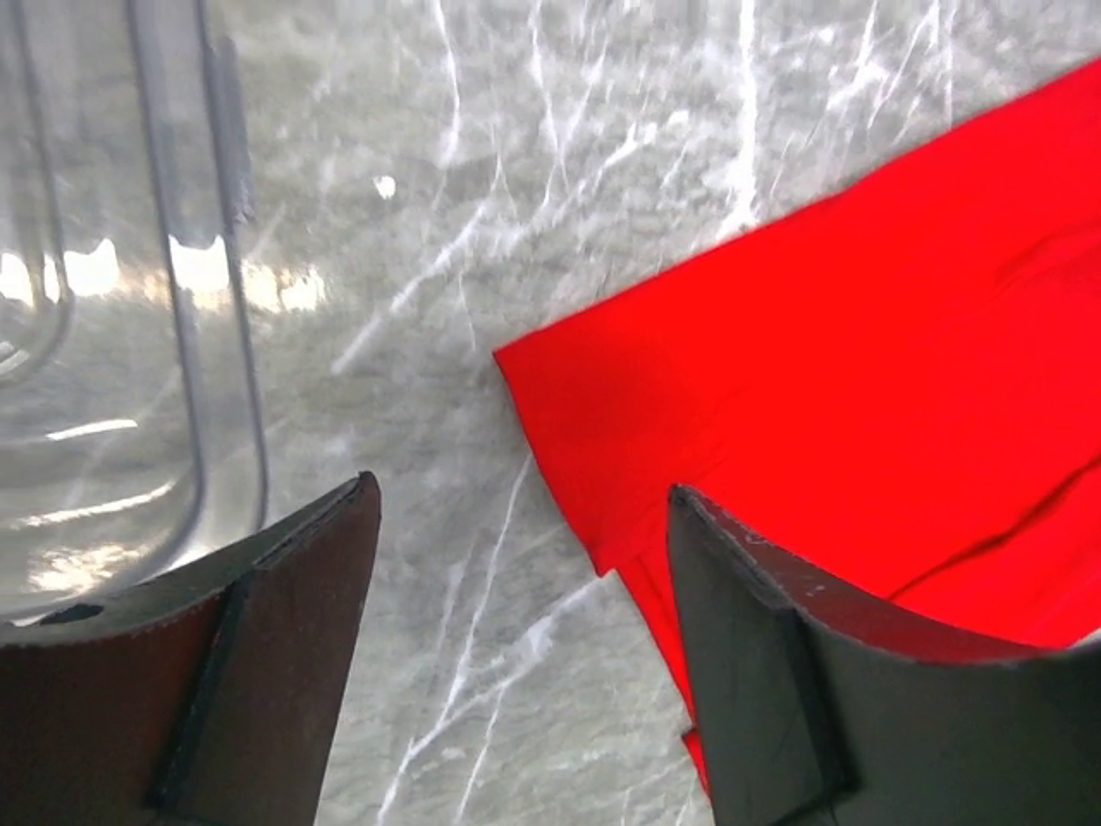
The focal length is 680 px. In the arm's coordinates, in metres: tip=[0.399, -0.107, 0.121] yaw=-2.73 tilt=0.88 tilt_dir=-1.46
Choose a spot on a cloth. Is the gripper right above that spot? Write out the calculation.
Cloth: pixel (869, 374)
Going straight down, the gripper lands at: (436, 449)
Offset right in the picture ≈ 0.193 m
Offset up in the picture ≈ 0.030 m
Picture right, in the arm's axes = (cos(yaw), sin(yaw)) = (cos(-2.73), sin(-2.73)) = (-0.916, -0.400)
Picture up, in the arm's axes = (-sin(yaw), cos(yaw)) = (0.400, -0.916)
Move = offset right · picture right + offset up · picture up = 0.193 · (-0.916, -0.400) + 0.030 · (0.400, -0.916) = (-0.165, -0.105) m
Goal = tip + move = (0.399, -0.107) + (-0.165, -0.105) = (0.234, -0.212) m
Distance to move = √((-0.165)² + (-0.105)²) = 0.196 m
Lined up (within 0.02 m)? 0.196 ≥ 0.02, so no
